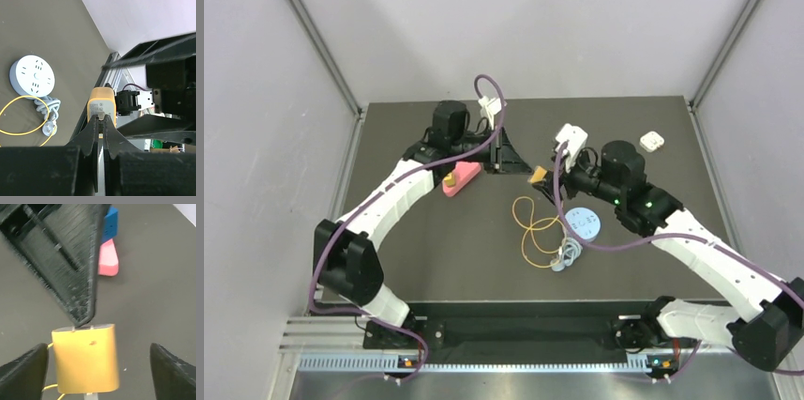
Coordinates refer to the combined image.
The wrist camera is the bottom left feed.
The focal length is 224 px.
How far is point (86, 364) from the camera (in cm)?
14.2
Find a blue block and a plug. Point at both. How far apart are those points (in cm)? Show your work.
Blue block: at (110, 220), depth ~ 45.7 cm
Plug: at (86, 357), depth ~ 14.2 cm
Offset across the image ~ 22.6 cm
Depth offset = 45.7 - 14.2 = 31.5 cm
Distance = sqrt(offset across the image**2 + depth offset**2) = sqrt(22.6**2 + 31.5**2) = 38.8 cm
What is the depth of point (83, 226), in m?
0.140
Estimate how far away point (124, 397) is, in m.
0.398
